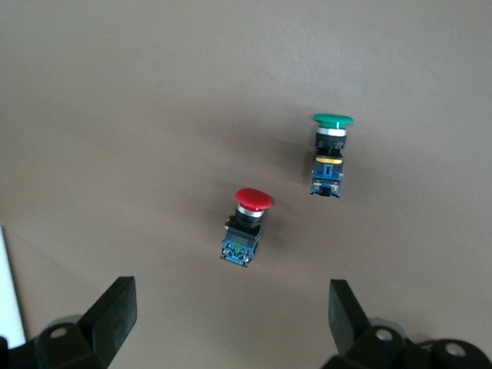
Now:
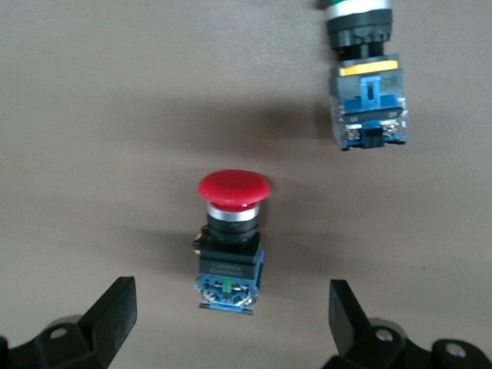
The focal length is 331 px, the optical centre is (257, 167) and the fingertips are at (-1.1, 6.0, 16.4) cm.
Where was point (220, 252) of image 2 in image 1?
[239, 230]
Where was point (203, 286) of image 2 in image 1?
[224, 246]
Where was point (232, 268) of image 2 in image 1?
[243, 240]
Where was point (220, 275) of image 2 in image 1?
[236, 242]
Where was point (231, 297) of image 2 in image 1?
[238, 256]
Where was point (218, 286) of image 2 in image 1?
[232, 248]
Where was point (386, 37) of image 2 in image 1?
[341, 147]
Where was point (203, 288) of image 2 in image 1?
[224, 247]
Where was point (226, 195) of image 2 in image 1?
[249, 201]
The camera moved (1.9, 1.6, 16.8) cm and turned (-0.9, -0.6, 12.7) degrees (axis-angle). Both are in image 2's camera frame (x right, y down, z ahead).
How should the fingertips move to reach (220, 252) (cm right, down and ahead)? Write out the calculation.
Match in image 1: (239, 230)
Lens distortion: small
Without the rotation = (239, 230) rotated by (0.9, 0.6, -12.7) degrees = (256, 227)
Disparity in x = 256 - 220 = 36 px
Pixels from centre = 256 - 257 = -1 px
Depth = (focal length · move right - pixels from centre · move ahead) / disparity = (331 · 1.9 - (-1) · 16.8) / 36 = (628.9 - (-16.8)) / 36 = 645.7 / 36 = 17.9 cm
Right of the camera = (x - centre x) · depth / focal length = (220 - 257) · 17.9 / 331 = -2.0 cm
Down from the camera = (y - centre y) · depth / focal length = (252 - 167) · 17.9 / 331 = 4.6 cm
From the fingertips = (right, down, depth) - fingertips = (-2.0, 4.6, 17.9) - (-1.1, 6.0, 16.4) = (-0.9, -1.4, 1.5) cm
Would the fingertips close on that exact spot? no
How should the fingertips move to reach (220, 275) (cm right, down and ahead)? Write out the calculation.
Match in image 1: (236, 242)
Lens distortion: small
Without the rotation = (236, 242) rotated by (0.9, 0.6, -12.7) degrees = (256, 239)
Disparity in x = 256 - 220 = 36 px
Pixels from centre = 256 - 257 = -1 px
Depth = (focal length · move right - pixels from centre · move ahead) / disparity = (331 · 1.9 - (-1) · 16.8) / 36 = (628.9 - (-16.8)) / 36 = 645.7 / 36 = 17.9 cm
Right of the camera = (x - centre x) · depth / focal length = (220 - 257) · 17.9 / 331 = -2.0 cm
Down from the camera = (y - centre y) · depth / focal length = (275 - 167) · 17.9 / 331 = 5.8 cm
From the fingertips = (right, down, depth) - fingertips = (-2.0, 5.8, 17.9) - (-1.1, 6.0, 16.4) = (-0.9, -0.2, 1.5) cm
Would the fingertips close on that exact spot? no
